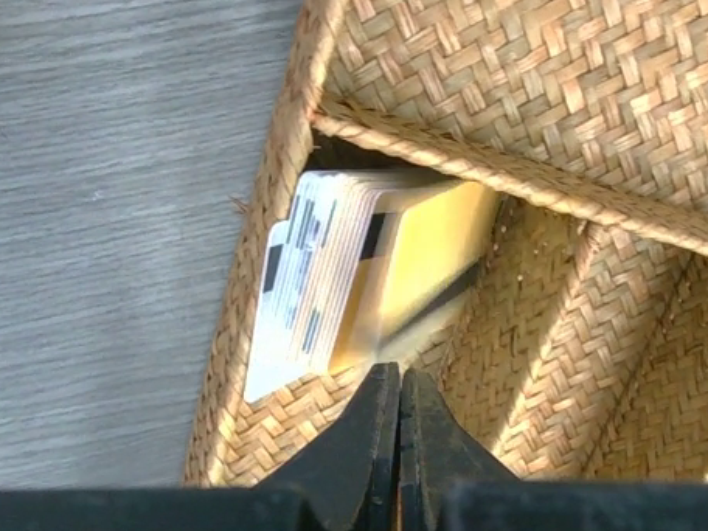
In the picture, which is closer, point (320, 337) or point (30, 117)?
point (320, 337)

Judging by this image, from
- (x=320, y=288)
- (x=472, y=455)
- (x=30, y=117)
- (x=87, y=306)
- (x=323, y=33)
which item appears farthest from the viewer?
(x=87, y=306)

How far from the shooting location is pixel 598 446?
28.2 centimetres

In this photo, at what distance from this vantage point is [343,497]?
0.245 feet

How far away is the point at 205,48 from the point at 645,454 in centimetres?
21.7

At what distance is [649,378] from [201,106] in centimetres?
19.8

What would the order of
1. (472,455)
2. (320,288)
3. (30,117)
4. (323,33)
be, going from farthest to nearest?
1. (30,117)
2. (320,288)
3. (323,33)
4. (472,455)

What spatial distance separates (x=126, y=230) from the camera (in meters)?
0.225

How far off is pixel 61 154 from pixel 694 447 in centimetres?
23.5

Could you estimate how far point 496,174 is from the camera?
0.558ft

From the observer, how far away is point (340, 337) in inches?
7.15

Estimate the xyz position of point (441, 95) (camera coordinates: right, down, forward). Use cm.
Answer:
(2.9, -5.5, 22.0)

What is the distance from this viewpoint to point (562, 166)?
23.5cm

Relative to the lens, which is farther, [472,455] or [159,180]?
[159,180]

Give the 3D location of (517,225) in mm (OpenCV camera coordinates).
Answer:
(55, -13, 221)

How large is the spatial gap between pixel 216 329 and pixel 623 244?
0.154m

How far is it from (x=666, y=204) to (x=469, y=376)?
0.305 ft

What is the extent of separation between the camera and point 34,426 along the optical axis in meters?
0.247

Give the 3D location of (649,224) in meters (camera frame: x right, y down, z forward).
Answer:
(0.083, -0.012, 0.182)

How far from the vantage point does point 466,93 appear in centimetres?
22.1

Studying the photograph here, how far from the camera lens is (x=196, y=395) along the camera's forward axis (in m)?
0.251

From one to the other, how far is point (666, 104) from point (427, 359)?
0.125m

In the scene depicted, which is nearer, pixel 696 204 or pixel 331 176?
pixel 331 176
